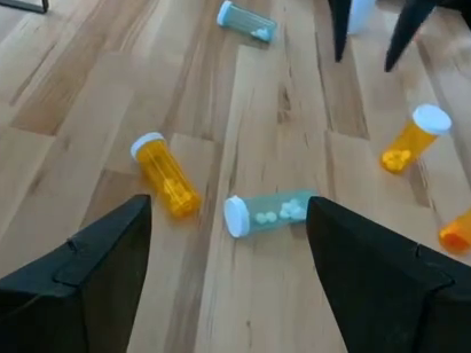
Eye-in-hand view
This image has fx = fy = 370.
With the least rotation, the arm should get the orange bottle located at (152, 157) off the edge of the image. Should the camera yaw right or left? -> Right.
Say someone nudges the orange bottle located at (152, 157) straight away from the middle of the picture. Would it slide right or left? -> Left.
